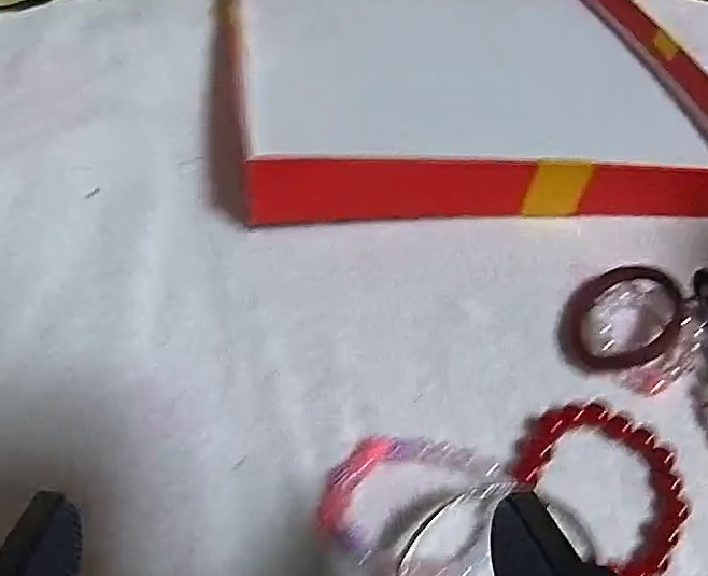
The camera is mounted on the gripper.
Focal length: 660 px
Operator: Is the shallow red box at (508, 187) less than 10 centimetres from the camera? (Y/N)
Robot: N
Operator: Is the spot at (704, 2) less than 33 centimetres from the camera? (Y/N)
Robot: N
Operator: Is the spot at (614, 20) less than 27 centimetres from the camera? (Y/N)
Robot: N
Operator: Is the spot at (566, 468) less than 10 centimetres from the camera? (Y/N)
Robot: N
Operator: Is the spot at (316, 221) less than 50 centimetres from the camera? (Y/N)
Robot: Y
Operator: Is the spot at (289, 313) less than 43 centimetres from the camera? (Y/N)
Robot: Y
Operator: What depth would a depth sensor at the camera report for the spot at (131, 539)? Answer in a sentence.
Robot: By my estimate, the spot at (131, 539) is 18.0 centimetres from the camera.
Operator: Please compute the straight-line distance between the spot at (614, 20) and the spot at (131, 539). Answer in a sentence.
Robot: The real-world distance between the spot at (614, 20) and the spot at (131, 539) is approximately 44.0 centimetres.
